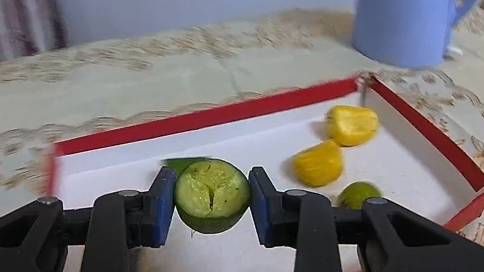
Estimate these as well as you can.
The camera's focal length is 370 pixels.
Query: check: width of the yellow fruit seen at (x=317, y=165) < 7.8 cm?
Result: Yes.
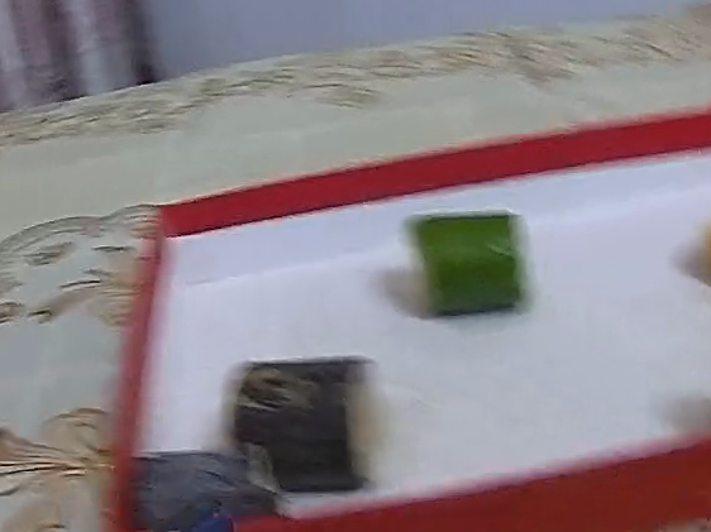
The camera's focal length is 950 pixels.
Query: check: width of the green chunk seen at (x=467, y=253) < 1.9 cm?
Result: No.
